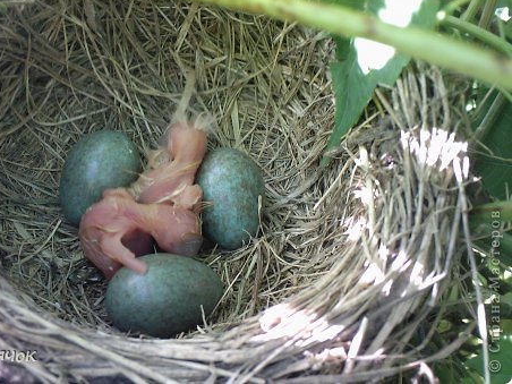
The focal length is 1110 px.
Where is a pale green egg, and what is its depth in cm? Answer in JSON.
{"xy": [162, 296], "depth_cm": 26.6}
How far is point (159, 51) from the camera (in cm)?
32.0
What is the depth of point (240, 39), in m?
0.32
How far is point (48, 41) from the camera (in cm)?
30.4
